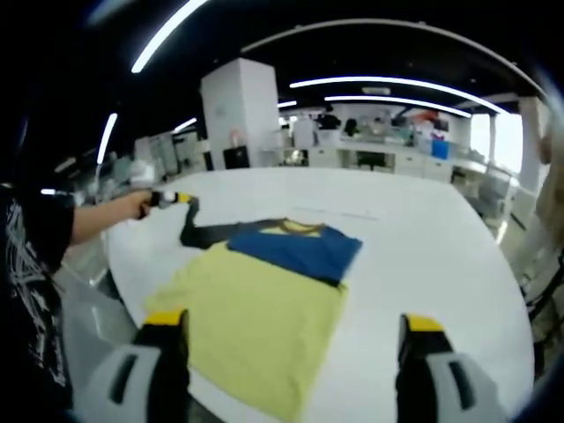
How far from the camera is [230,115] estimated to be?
8.114 ft

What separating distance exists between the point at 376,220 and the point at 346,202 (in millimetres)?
158

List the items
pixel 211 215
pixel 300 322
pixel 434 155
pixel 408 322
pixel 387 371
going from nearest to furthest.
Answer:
pixel 408 322 → pixel 387 371 → pixel 300 322 → pixel 211 215 → pixel 434 155

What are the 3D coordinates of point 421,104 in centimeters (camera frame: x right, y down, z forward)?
(434.7, -405.1, 392.6)

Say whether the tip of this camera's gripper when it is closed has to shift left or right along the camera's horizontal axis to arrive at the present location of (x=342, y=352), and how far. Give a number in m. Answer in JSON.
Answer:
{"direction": "right", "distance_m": 0.061}

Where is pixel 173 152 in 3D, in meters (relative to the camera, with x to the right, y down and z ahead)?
(-3.694, -2.386, 4.692)

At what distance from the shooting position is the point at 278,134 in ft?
8.250

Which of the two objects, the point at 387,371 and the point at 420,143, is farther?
the point at 420,143

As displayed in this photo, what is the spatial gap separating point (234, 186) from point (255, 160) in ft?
6.615

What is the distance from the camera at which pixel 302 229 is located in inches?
19.45

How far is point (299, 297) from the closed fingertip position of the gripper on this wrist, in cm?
18.8

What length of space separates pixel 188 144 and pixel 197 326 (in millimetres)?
6278

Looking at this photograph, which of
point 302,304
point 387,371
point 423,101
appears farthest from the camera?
point 423,101

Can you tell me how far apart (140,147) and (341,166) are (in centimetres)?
540.0

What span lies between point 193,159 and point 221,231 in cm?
575.0

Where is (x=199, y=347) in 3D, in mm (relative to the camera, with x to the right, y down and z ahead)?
(-141, 188, 220)

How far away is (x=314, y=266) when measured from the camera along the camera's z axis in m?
0.363

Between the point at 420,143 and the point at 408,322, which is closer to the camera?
the point at 408,322

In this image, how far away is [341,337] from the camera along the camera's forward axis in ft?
0.744

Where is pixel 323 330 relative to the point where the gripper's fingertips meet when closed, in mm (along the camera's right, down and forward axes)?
(39, 97, 112)

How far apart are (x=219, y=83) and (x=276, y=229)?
313.4cm

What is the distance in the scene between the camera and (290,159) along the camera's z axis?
3187 mm

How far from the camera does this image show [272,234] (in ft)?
1.588

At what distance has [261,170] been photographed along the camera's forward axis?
50.07 inches

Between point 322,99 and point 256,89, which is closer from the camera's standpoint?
point 256,89

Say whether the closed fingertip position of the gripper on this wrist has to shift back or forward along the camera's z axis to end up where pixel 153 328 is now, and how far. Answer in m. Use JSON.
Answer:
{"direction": "back", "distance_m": 0.061}

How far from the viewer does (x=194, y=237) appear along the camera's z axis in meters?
0.524
